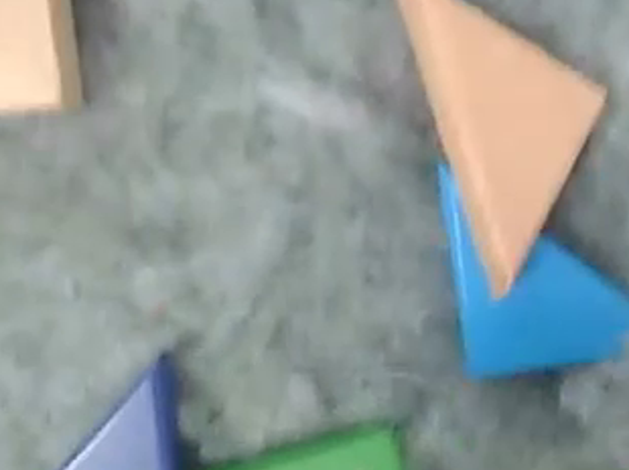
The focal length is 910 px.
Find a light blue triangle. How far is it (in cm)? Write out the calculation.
Pixel: (565, 317)
Endpoints: (478, 375), (566, 249)
Size in the image = sqrt((566 - 478)^2 + (375 - 249)^2) = 154 px
Real size ≈ 2.4 cm
Distance from the camera = focal length * real size / size in the image = 910 * 2.4 / 154 = 14.2 cm
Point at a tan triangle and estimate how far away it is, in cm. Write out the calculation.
Pixel: (514, 110)
Endpoints: (441, 137), (597, 84)
Size in the image = sqrt((597 - 441)^2 + (137 - 84)^2) = 165 px
Real size ≈ 2.4 cm
Distance from the camera = focal length * real size / size in the image = 910 * 2.4 / 165 = 13.2 cm
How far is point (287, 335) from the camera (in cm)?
15.0
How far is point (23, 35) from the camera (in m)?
0.127
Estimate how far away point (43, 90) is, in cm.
12.9
